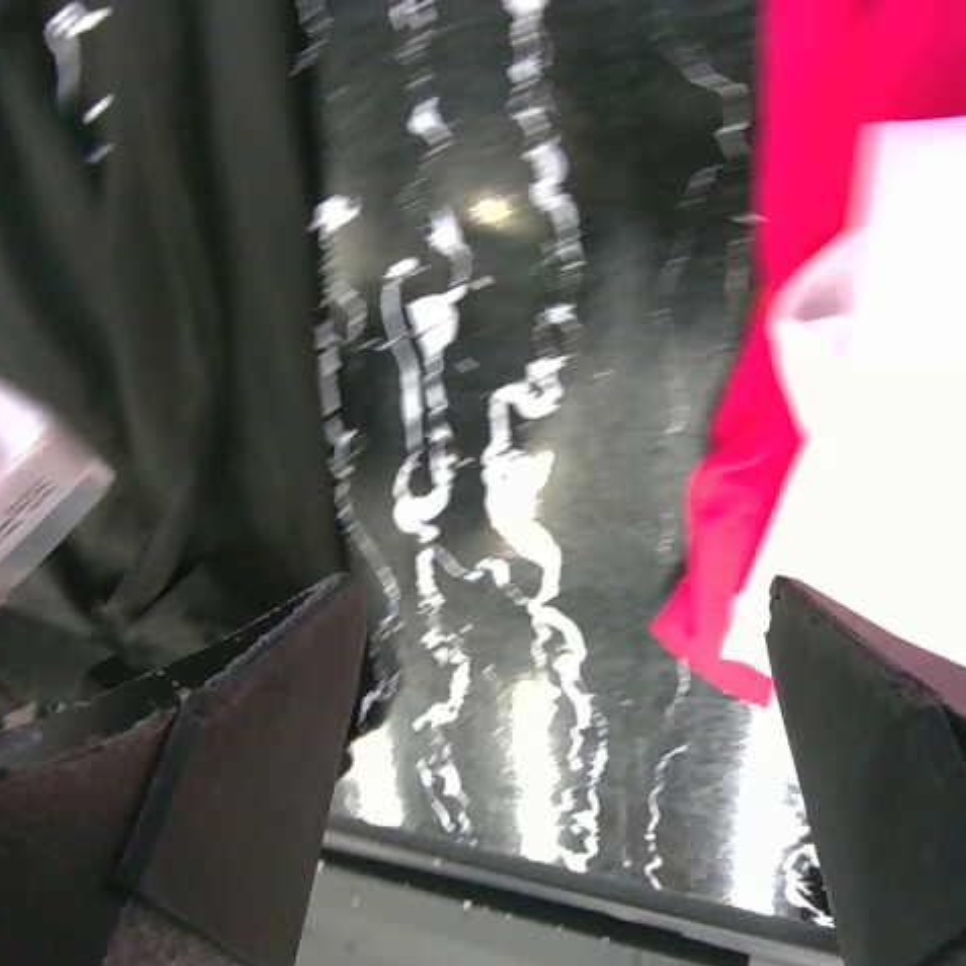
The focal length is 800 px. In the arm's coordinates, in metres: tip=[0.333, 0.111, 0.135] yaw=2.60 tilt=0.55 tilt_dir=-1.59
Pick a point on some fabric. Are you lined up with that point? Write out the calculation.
Fabric: at (847, 65)
Going straight down, the gripper lands at: (676, 411)
Gap right in the image ~ 0.042 m
Gap up in the image ~ 0.095 m
Image right, in the arm's axes = (cos(yaw), sin(yaw)) = (cos(2.60), sin(2.60)) = (-0.857, 0.516)
Image up, in the arm's axes = (-sin(yaw), cos(yaw)) = (-0.516, -0.857)
Move = gap right * image right + gap up * image up = 0.042 * (-0.857, 0.516) + 0.095 * (-0.516, -0.857) = (-0.085, -0.060) m
Target = tip + move = (0.333, 0.111) + (-0.085, -0.060) = (0.248, 0.051) m
Length of the move = sqrt((-0.085)**2 + (-0.060)**2) = 0.104 m
Lined up (within 0.02 m)? 0.104 >= 0.02, so no
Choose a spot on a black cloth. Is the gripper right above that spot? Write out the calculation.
Black cloth: at (118, 262)
Going straight down, the gripper lands at: (676, 411)
Gap right in the image ~ -0.200 m
Gap up in the image ~ 0.045 m
Image right, in the arm's axes = (cos(yaw), sin(yaw)) = (cos(2.60), sin(2.60)) = (-0.857, 0.516)
Image up, in the arm's axes = (-sin(yaw), cos(yaw)) = (-0.516, -0.857)
Move = gap right * image right + gap up * image up = -0.200 * (-0.857, 0.516) + 0.045 * (-0.516, -0.857) = (0.148, -0.142) m
Target = tip + move = (0.333, 0.111) + (0.148, -0.142) = (0.481, -0.031) m
Length of the move = sqrt(0.148**2 + (-0.142)**2) = 0.205 m
Lined up (within 0.02 m)? 0.205 >= 0.02, so no
